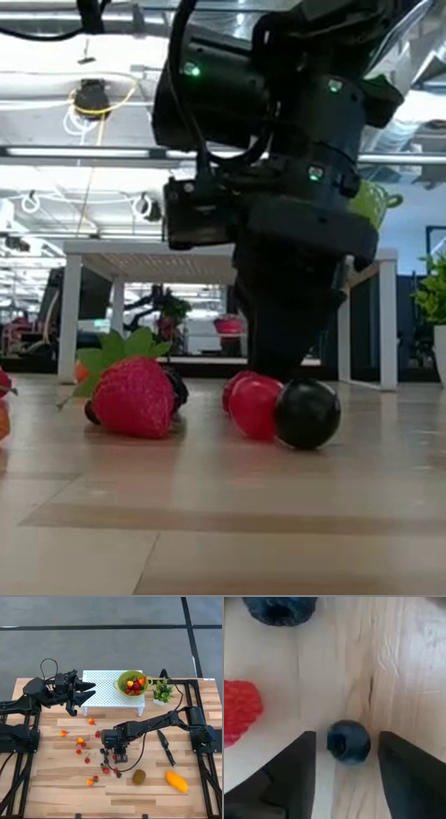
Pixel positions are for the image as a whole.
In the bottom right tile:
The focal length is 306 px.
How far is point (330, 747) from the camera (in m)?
0.104
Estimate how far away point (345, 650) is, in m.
0.104
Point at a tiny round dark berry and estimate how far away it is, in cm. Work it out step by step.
Location: (349, 741)
Edges: (327, 741), (370, 741)
Size in the image = 370 - 327 = 43 px
True size ~ 1.4 cm
Depth = focal length * true size / size in the image = 306 * 1.4 / 43 = 10.0 cm
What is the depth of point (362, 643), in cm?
10.3
